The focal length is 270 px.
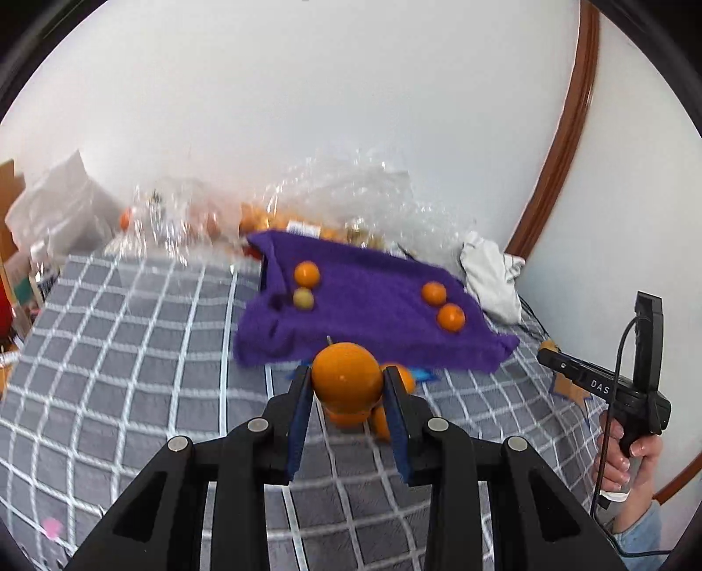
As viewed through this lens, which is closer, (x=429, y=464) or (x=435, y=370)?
(x=429, y=464)

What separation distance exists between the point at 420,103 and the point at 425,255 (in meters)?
0.34

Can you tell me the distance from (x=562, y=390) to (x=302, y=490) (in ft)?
1.52

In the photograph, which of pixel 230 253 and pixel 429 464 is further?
pixel 230 253

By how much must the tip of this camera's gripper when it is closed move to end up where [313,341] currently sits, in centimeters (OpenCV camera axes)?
(-3.1, 0.0, 12.4)

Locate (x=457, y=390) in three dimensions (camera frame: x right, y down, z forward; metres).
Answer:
(0.133, 0.103, 0.295)

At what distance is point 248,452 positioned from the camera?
64mm

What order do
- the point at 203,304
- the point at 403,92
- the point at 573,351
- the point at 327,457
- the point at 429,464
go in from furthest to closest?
the point at 573,351, the point at 403,92, the point at 203,304, the point at 327,457, the point at 429,464

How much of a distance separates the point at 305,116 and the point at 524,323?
63.5 centimetres

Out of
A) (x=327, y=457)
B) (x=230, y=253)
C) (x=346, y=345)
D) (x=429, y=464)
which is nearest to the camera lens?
(x=429, y=464)

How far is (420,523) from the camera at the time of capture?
15.4cm

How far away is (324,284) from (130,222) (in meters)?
0.29

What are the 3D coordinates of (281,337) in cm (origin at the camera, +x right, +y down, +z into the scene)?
(-5.8, 2.9, 23.5)

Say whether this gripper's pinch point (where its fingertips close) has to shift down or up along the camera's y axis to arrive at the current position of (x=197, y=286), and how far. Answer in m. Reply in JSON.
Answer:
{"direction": "up", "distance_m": 0.057}

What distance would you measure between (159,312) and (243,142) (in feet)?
1.16

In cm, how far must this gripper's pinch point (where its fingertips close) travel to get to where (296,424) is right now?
5.2

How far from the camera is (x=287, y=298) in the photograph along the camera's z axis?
302mm

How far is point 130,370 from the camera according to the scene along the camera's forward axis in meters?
0.17

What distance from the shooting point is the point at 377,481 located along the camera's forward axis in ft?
0.60

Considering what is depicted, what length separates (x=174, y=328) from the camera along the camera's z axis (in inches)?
9.11

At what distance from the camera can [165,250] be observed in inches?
11.34

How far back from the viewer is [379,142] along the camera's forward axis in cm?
47.0

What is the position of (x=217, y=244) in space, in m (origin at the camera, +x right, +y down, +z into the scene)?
(-0.179, -0.083, 0.337)

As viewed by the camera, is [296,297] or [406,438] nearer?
[406,438]

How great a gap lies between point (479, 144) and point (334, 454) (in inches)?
26.80

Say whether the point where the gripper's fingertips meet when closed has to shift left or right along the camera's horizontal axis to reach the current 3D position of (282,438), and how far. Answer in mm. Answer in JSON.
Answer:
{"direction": "left", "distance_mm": 19}

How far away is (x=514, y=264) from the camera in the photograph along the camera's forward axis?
486 mm
